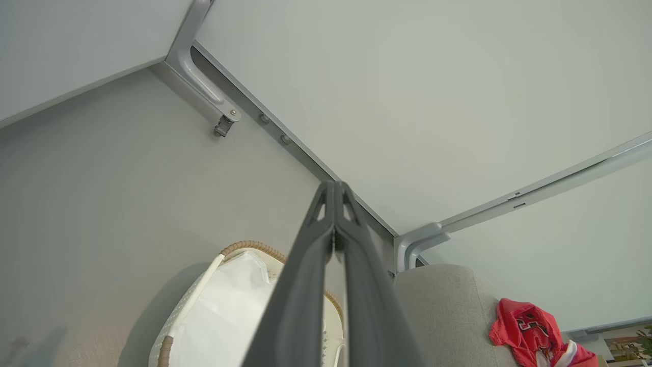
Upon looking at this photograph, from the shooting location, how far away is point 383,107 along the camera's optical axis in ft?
2.20

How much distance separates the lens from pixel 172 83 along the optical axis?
25.01 inches

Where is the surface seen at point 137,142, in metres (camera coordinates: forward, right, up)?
(0.506, -0.395, 0.068)

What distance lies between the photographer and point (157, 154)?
525 mm

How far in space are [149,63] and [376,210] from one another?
0.78 m

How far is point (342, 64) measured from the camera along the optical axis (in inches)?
24.50

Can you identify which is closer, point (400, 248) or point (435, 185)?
point (435, 185)

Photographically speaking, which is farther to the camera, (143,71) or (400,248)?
(400,248)

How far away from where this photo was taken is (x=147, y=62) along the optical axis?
51.2 centimetres

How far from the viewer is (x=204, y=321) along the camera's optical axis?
38.2 centimetres

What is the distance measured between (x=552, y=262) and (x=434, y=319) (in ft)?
2.26

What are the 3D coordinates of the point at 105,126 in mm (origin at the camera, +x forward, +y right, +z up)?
(476, -441, 96)

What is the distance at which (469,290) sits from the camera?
0.58 meters

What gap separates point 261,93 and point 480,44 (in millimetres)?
559

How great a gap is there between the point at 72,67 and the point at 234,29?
0.37 meters

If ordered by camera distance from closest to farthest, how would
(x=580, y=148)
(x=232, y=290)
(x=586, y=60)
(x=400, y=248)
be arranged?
1. (x=232, y=290)
2. (x=586, y=60)
3. (x=580, y=148)
4. (x=400, y=248)

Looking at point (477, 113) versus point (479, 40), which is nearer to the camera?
point (479, 40)

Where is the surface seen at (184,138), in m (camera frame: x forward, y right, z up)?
(0.589, -0.340, 0.087)

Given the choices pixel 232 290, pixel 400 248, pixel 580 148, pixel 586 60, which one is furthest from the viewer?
pixel 400 248

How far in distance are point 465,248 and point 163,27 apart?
1126 millimetres

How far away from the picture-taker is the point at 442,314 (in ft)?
1.85

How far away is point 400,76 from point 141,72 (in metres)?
0.64

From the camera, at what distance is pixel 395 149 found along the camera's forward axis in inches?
29.05
